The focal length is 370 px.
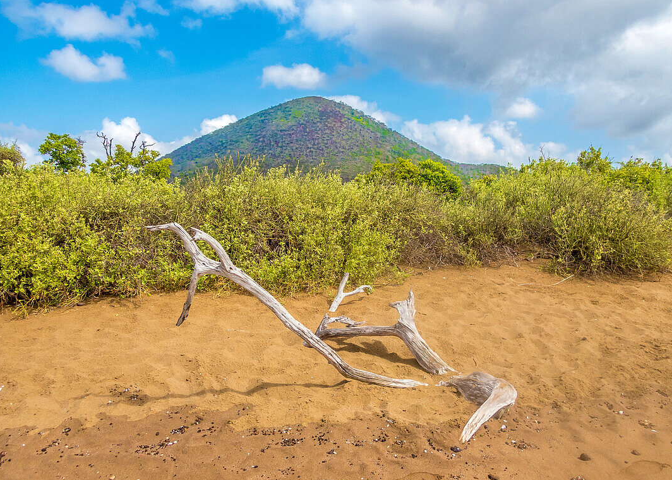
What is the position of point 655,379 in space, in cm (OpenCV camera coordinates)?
(303, 133, 349)

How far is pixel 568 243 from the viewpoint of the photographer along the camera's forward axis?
6903 millimetres

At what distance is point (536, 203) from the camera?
798 centimetres

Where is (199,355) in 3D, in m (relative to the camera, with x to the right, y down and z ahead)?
(-1.39, 1.18, 3.73)

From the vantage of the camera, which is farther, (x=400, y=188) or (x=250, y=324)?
(x=400, y=188)

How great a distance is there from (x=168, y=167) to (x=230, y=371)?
34.4 metres

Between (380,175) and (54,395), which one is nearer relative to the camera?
(54,395)

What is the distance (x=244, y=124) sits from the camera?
63572mm

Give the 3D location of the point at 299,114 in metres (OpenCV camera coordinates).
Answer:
(-6.39, -21.70, 63.50)

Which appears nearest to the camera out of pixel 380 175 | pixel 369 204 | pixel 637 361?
pixel 637 361

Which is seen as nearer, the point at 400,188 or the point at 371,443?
the point at 371,443

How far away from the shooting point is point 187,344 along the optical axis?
400 cm

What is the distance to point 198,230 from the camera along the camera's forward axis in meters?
3.10

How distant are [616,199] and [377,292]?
16.7ft

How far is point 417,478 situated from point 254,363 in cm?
198

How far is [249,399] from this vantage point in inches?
120

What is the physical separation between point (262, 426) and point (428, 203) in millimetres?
6226

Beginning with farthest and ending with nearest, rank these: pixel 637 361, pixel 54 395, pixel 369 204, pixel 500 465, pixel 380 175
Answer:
pixel 380 175
pixel 369 204
pixel 637 361
pixel 54 395
pixel 500 465

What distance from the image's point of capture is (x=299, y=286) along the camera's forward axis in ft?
18.9

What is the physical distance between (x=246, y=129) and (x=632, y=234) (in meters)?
61.3

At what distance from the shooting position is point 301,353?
3849 millimetres

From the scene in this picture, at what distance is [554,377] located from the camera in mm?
3533

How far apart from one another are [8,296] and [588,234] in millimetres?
9227
